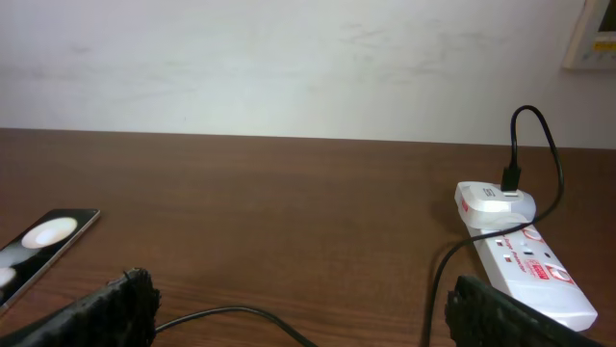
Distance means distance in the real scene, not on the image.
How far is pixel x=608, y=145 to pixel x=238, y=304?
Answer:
701 millimetres
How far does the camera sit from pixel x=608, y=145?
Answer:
569 millimetres
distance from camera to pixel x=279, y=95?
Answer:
609 millimetres
